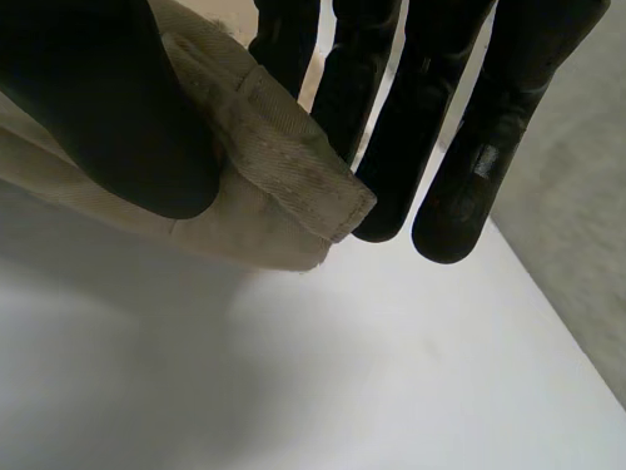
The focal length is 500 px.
Measured from the camera, pixel 624,430 is 49.9 cm away.
Pixel 612,297 is at a depth of 56.2 cm.
The distance between the lens and pixel 611,296 is 56.4 cm.
The segment joining pixel 577,273 and pixel 562,197 has a length of 9.4 cm.
The distance between the lens and pixel 562,197 is 60.7 cm.
The segment joining pixel 611,296 and pixel 624,430 has a length of 14.5 cm.
The Euclidean distance from pixel 611,351 to pixel 612,297 measures 6.0 cm.
The distance from the camera to pixel 538,283 is 61.4 cm.
